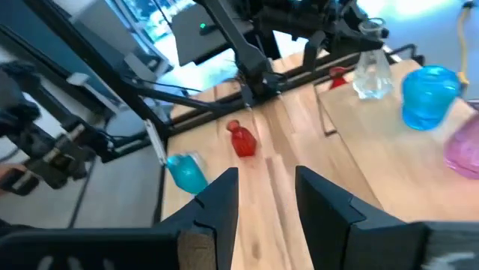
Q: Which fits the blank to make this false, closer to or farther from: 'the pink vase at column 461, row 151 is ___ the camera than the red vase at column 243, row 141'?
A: farther from
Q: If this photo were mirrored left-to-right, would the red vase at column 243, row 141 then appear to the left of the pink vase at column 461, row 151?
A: no
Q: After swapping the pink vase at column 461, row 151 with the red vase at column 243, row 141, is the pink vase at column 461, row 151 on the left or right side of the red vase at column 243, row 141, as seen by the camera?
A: left
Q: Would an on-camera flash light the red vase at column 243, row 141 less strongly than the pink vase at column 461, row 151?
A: yes
